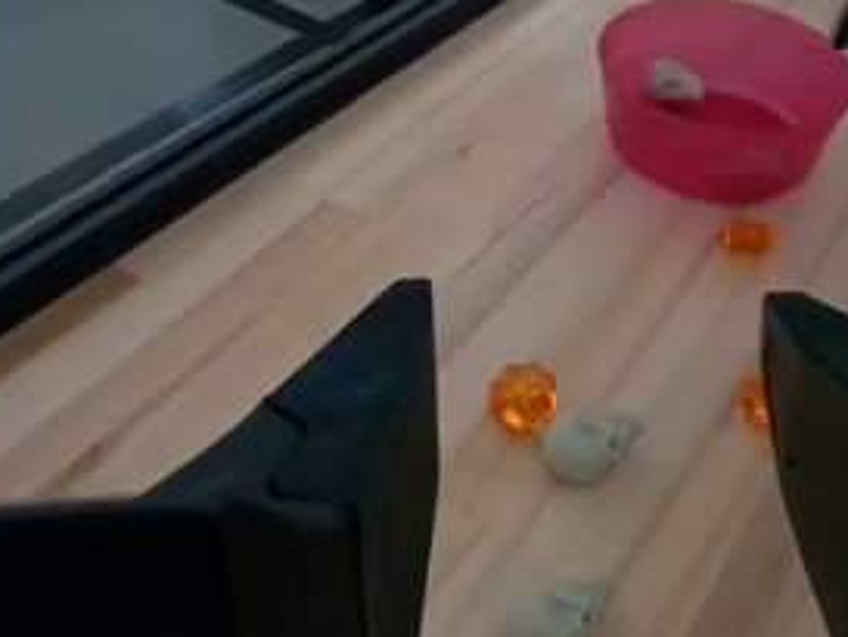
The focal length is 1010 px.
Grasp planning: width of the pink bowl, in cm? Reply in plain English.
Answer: The width across the pink bowl works out to 11.5 centimetres.
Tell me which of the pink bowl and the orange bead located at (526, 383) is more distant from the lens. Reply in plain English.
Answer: In this photo, of the pink bowl and the orange bead located at (526, 383), the more distant one is the pink bowl.
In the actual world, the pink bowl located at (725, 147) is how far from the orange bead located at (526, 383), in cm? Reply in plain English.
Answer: Measured in 3D, the distance from the pink bowl located at (725, 147) to the orange bead located at (526, 383) is 14.1 centimetres.
